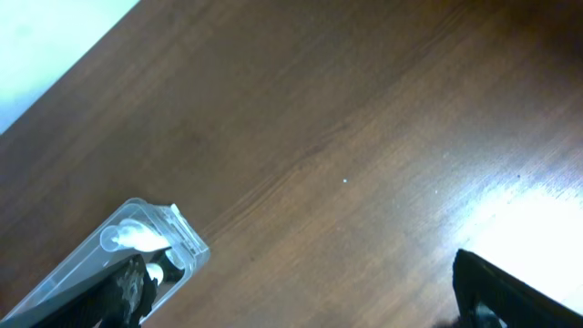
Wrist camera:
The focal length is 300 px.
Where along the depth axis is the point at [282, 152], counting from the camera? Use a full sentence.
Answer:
The point at [282, 152] sits 0.471 metres from the camera.
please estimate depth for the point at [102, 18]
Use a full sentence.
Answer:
From the lens, the point at [102, 18] is about 0.507 metres away.
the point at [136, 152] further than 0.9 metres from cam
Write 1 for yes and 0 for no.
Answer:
0
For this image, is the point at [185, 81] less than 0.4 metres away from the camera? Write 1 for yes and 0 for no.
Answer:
0
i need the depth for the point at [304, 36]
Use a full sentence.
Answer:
The camera is separated from the point at [304, 36] by 0.484 metres.
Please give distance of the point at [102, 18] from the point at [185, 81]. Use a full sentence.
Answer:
The direct distance between the point at [102, 18] and the point at [185, 81] works out to 0.183 metres.
